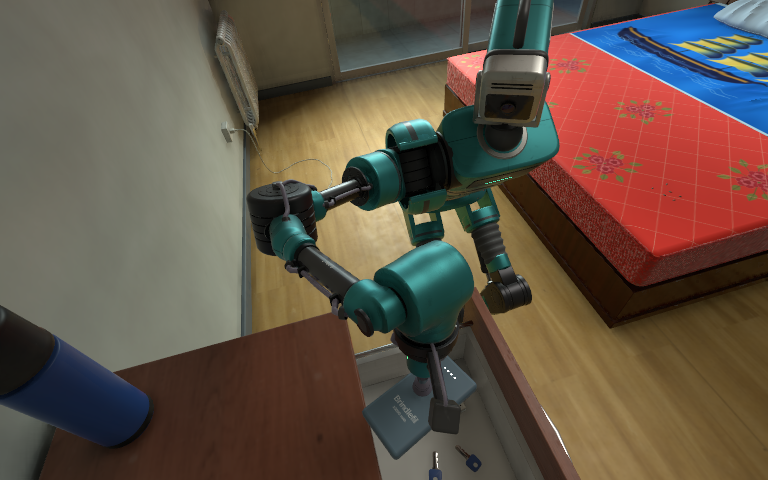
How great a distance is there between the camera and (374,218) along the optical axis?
6.568 ft

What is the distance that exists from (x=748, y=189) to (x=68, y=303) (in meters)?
2.010

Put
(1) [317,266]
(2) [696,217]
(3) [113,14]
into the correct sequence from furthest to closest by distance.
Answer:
1. (2) [696,217]
2. (3) [113,14]
3. (1) [317,266]

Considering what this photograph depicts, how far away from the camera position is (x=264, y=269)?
5.986 ft

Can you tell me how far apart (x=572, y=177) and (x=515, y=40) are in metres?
1.084

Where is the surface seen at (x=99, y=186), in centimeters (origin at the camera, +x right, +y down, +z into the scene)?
(-64.3, -12.1, 82.4)

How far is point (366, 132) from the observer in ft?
8.591

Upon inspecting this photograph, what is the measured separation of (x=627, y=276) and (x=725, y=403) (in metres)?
0.513

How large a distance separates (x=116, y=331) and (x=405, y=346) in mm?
700

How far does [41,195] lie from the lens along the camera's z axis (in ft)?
2.141

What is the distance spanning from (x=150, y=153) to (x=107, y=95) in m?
0.195

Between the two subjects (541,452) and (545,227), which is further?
(545,227)

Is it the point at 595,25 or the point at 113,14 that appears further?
the point at 595,25

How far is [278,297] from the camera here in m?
1.699

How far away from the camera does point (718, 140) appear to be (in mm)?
1518

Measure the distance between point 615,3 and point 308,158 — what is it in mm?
3229

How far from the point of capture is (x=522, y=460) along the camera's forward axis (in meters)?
0.568

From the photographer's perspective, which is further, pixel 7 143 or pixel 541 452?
pixel 7 143

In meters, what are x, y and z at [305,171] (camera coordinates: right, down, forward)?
(-0.509, -0.444, 2.362)

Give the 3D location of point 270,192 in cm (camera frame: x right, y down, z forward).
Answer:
(-15.9, -6.6, 51.0)

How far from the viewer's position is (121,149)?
0.955 m

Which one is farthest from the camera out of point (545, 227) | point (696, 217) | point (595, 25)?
point (595, 25)

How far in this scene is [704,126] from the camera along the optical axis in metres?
1.593
